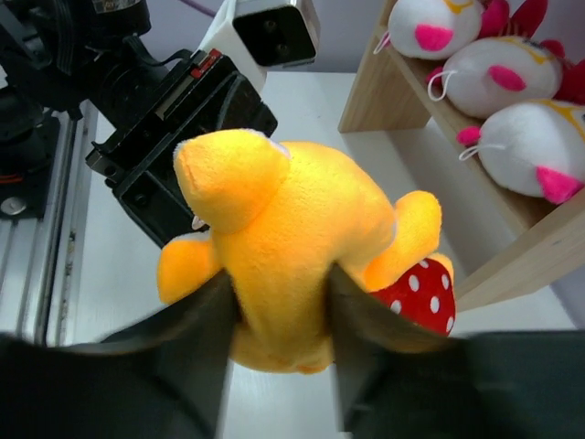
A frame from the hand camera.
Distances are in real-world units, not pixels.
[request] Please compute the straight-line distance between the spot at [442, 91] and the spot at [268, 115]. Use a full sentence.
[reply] The vector from the spot at [442, 91] to the spot at [268, 115] has a length of 30.2 centimetres.
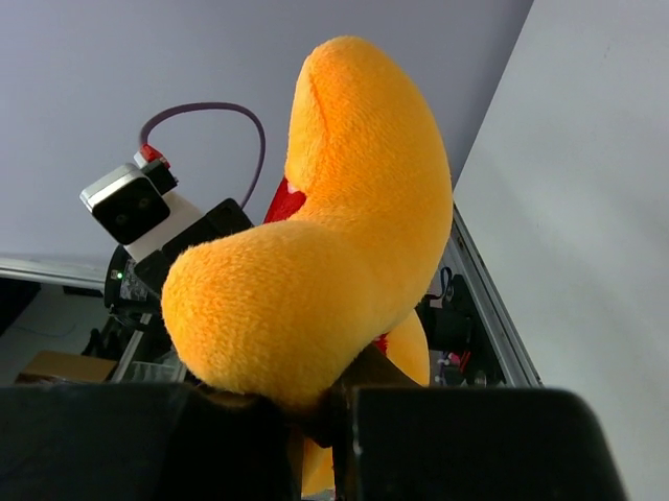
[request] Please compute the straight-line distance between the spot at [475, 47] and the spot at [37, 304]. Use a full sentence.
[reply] The vector from the spot at [475, 47] to the spot at [37, 304] has a length of 337.1 centimetres.
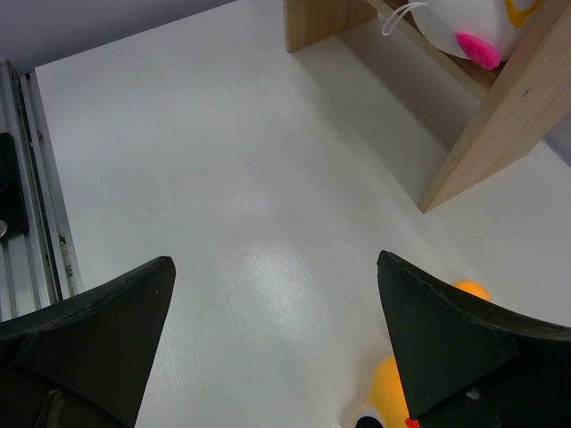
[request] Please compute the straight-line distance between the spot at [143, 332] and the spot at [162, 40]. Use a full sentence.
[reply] The vector from the spot at [143, 332] to the spot at [162, 40] has a length of 69.6 centimetres.
